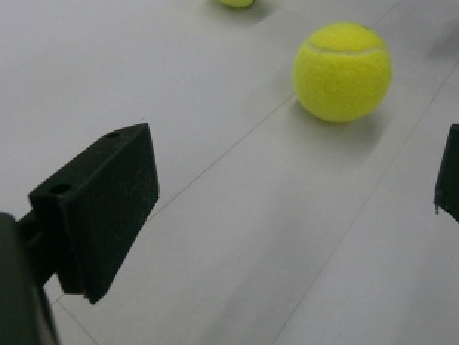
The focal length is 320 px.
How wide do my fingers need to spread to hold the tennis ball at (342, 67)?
Roughly 0.063 meters
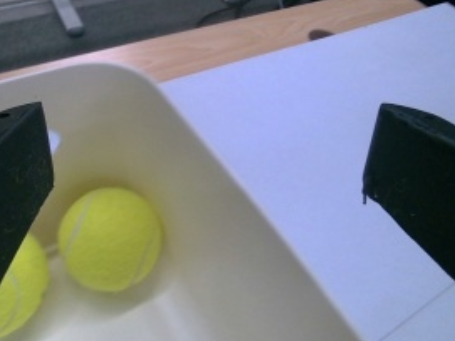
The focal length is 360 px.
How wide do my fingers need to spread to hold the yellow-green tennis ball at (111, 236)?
Roughly 0.064 meters
